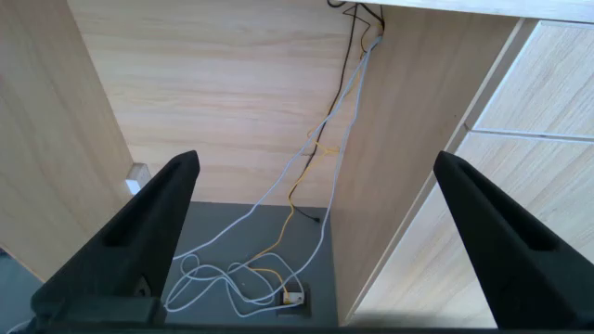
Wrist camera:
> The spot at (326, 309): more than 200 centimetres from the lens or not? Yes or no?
no
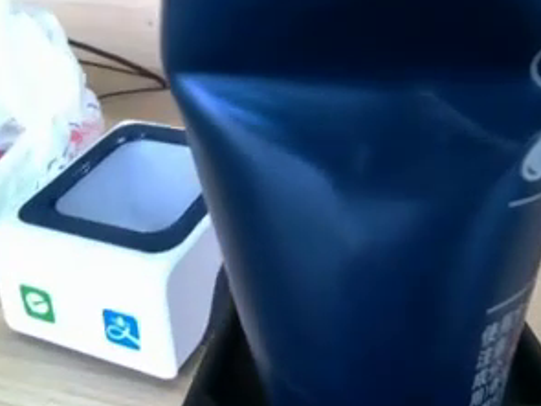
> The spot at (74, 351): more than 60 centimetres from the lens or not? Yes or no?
no
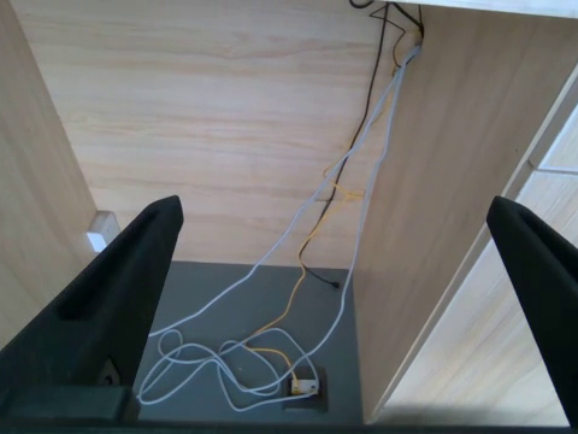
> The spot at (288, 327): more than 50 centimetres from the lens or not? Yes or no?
yes
